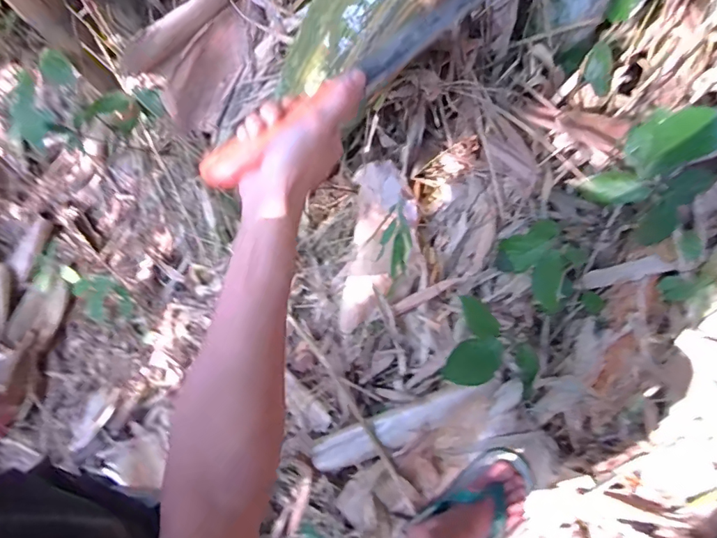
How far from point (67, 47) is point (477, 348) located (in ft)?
3.589

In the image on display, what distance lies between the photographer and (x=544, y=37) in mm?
738

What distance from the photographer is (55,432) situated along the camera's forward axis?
1811mm

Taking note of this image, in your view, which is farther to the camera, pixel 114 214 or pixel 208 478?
pixel 114 214

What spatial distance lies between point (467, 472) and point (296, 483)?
40.4cm

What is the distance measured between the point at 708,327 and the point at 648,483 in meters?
0.255

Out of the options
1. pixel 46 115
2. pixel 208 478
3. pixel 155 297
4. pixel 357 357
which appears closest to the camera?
pixel 208 478

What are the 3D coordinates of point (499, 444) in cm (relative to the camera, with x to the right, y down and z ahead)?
(24.8, 30.8, 84.9)

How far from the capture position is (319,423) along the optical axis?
946 mm

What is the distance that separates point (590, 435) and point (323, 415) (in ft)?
1.548

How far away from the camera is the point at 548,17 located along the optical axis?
2.388 feet

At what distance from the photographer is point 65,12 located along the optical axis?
995 mm

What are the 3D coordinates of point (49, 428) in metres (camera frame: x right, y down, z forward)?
(-1.179, 0.608, 1.845)

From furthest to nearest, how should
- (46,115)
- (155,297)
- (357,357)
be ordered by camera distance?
(46,115), (155,297), (357,357)

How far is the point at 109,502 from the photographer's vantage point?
0.526 metres

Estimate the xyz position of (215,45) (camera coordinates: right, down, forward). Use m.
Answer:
(-0.287, -0.449, 0.971)

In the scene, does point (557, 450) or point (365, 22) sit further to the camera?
point (557, 450)

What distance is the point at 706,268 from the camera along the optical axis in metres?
0.716

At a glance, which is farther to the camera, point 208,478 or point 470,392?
point 470,392

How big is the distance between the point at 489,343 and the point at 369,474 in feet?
1.208

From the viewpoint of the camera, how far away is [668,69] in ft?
2.373

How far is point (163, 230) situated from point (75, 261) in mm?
842

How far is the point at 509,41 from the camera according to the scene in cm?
74.6
